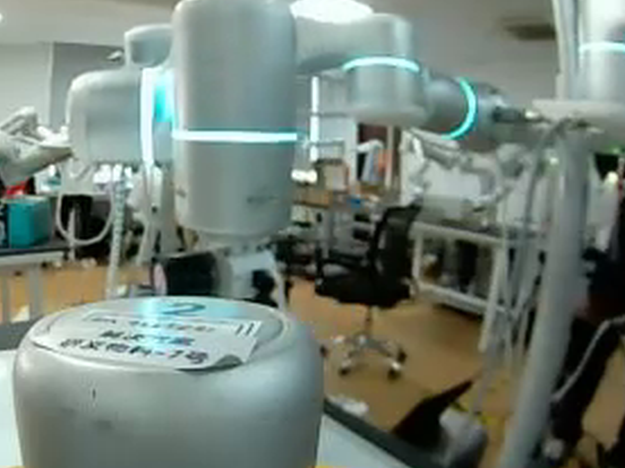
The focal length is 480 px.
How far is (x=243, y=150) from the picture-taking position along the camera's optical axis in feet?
1.118

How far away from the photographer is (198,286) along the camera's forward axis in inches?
14.41

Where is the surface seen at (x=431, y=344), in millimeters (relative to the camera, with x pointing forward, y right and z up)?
(3052, 808, -703)

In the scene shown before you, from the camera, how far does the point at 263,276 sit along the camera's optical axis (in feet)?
1.229

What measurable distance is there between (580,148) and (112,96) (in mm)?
901

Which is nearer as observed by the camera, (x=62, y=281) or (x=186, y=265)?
(x=186, y=265)

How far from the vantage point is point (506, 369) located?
270.7cm

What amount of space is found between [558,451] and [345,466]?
68.94 inches

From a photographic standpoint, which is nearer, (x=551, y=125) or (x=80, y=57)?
(x=551, y=125)

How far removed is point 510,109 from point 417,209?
1683 mm

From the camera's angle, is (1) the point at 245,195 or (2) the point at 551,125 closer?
(1) the point at 245,195

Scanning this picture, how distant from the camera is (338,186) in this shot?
181.09 inches

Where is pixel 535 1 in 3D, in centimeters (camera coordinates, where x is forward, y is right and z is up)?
(338.9, 199.7, 191.3)

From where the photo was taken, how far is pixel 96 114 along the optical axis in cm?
41.9

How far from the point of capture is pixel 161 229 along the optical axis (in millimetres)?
2394

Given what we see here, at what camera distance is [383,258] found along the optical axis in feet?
8.426

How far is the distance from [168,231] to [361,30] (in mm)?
1911

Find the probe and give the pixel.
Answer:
(166, 455)
